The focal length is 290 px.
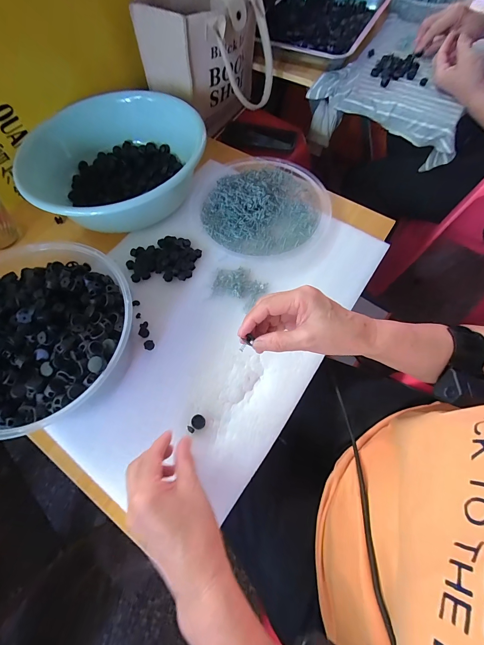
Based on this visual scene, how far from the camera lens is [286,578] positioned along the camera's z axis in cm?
36.0

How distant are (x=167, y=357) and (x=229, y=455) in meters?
0.16

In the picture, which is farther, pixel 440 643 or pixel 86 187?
pixel 86 187

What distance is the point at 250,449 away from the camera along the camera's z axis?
1.270 feet

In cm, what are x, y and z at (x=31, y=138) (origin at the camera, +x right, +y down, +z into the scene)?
(-35.6, -31.2, 47.5)

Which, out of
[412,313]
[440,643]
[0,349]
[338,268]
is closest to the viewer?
[440,643]

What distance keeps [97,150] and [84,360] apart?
1.557 ft

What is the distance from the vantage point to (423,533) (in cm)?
24.4

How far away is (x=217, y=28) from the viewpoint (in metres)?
0.50

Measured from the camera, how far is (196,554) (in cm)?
25.6

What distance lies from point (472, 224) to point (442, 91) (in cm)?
29.2

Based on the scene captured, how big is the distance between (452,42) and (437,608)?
2.827ft

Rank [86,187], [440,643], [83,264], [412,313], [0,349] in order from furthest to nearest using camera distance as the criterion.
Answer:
[412,313]
[86,187]
[83,264]
[0,349]
[440,643]

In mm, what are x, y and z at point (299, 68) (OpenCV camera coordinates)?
(125, -562, 631)

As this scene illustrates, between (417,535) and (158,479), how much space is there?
225 mm

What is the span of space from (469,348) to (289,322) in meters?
0.20

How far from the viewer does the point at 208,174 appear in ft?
1.85

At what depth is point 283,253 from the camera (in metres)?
0.49

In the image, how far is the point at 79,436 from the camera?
14.89 inches

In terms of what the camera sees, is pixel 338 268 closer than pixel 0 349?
No

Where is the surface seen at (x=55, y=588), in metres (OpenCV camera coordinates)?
(-0.440, 0.625, 0.706)

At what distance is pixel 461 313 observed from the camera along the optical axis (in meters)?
1.00

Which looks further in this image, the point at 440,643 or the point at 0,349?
the point at 0,349
